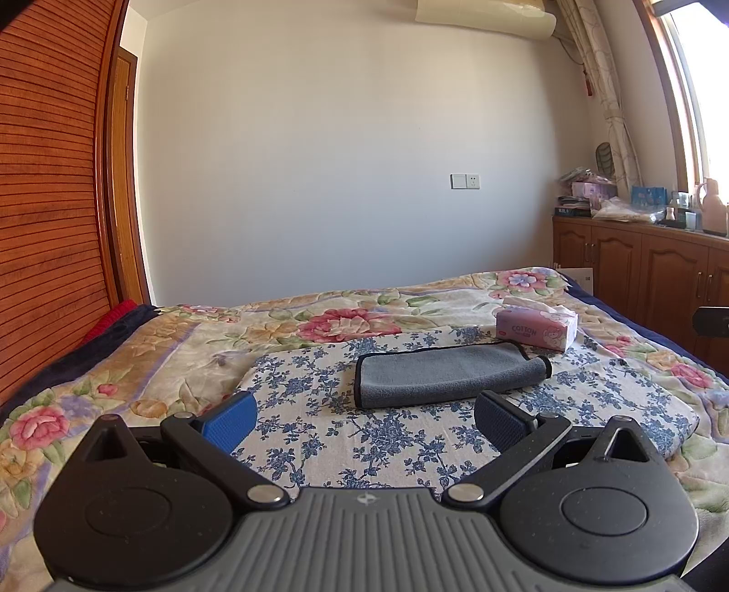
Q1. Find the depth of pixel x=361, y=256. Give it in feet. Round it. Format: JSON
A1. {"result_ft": 6}

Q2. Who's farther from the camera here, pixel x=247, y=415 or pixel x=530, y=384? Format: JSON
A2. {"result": "pixel x=530, y=384"}

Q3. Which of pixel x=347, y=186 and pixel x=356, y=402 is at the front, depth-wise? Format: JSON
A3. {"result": "pixel x=356, y=402"}

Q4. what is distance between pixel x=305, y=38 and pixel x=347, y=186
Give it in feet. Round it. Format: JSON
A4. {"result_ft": 3}

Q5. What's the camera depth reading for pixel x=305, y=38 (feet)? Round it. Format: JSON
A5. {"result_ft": 5}

